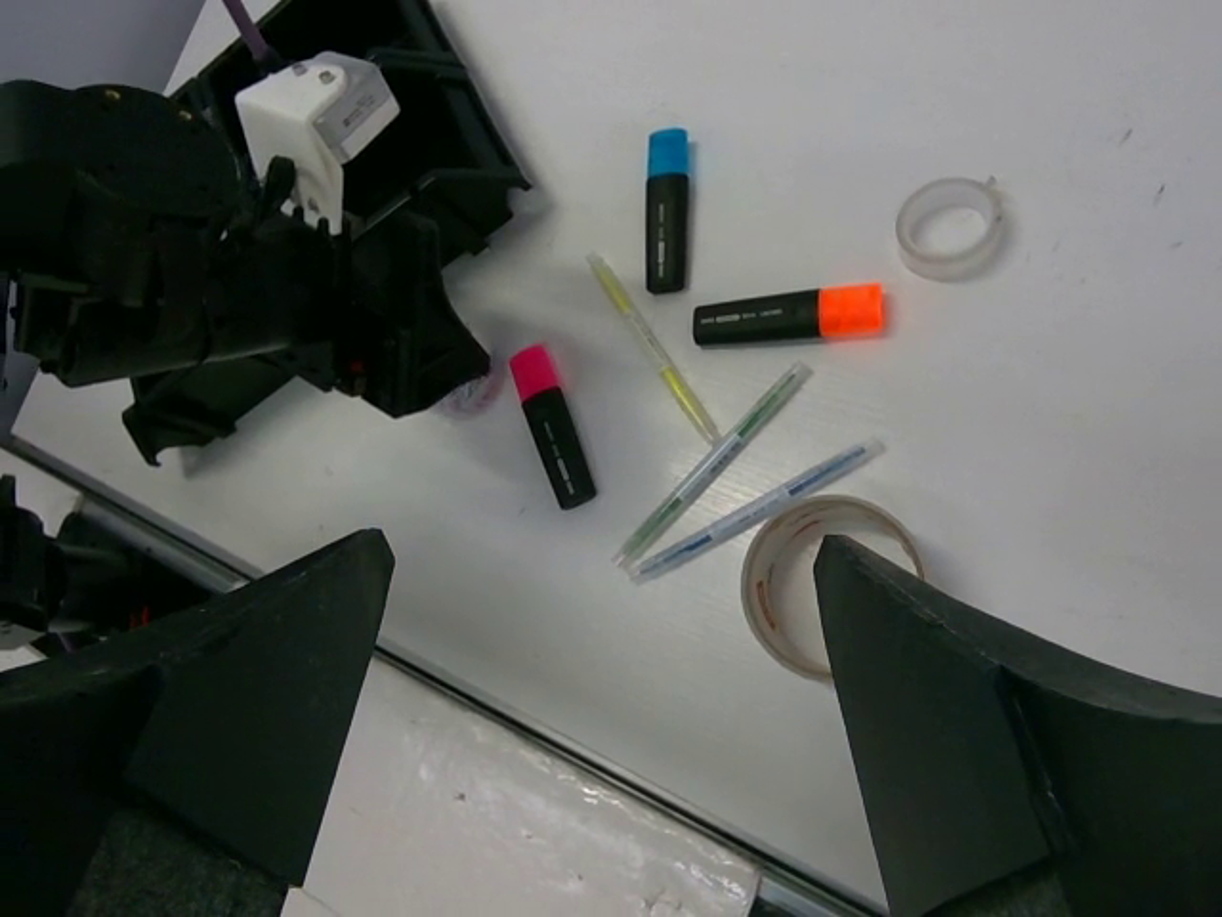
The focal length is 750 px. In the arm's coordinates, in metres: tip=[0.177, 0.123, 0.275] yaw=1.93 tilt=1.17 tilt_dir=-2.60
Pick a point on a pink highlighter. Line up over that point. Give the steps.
Pink highlighter: pixel (550, 421)
Where the gripper would land: (821, 612)
Error right in the picture ≈ -0.150 m
Error up in the picture ≈ 0.114 m
Picture right, in the arm's axes = (cos(yaw), sin(yaw)) = (cos(1.93), sin(1.93)) = (-0.352, 0.936)
Picture up, in the arm's axes = (-sin(yaw), cos(yaw)) = (-0.936, -0.352)
Move = error right × picture right + error up × picture up = -0.150 × (-0.352, 0.936) + 0.114 × (-0.936, -0.352) = (-0.054, -0.181) m
Goal = tip + move = (0.177, 0.123) + (-0.054, -0.181) = (0.123, -0.058) m
Length of the move = √((-0.054)² + (-0.181)²) = 0.189 m
Already lined up (within 0.02 m)? 0.189 ≥ 0.02, so no
